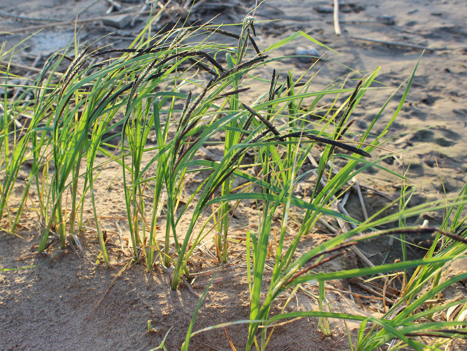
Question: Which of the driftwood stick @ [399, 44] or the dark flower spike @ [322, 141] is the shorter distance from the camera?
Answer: the dark flower spike

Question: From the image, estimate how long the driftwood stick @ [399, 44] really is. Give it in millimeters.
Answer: about 289 millimeters

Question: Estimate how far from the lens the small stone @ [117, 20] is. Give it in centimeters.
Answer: about 153.0 centimeters

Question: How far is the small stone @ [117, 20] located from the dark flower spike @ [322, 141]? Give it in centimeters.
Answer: about 124.8 centimeters

